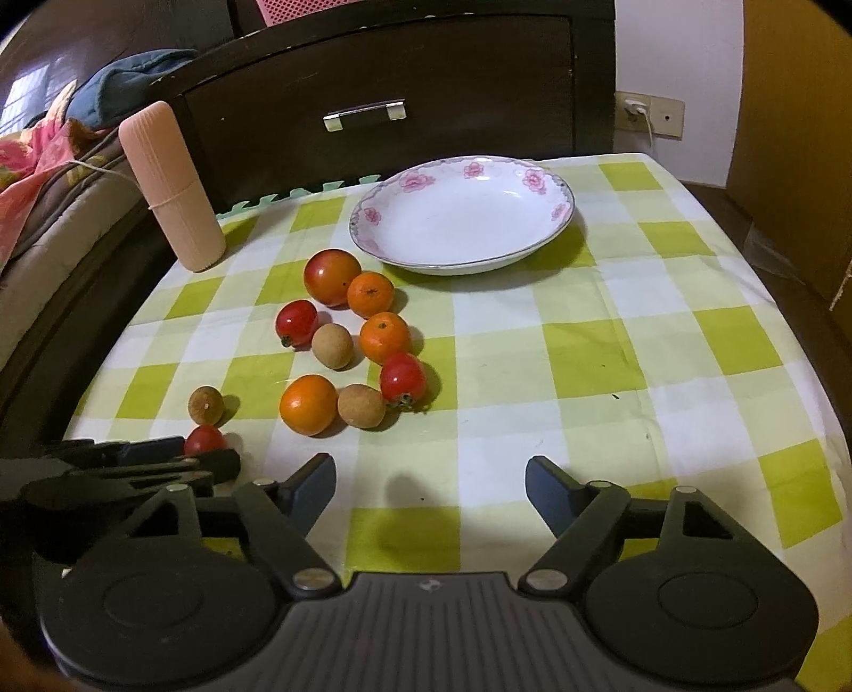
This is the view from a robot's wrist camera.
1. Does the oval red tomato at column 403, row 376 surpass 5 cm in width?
no
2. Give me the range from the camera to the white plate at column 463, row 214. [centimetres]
33.4 cm
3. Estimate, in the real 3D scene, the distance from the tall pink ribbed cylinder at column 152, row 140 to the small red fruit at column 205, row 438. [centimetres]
27.7 cm
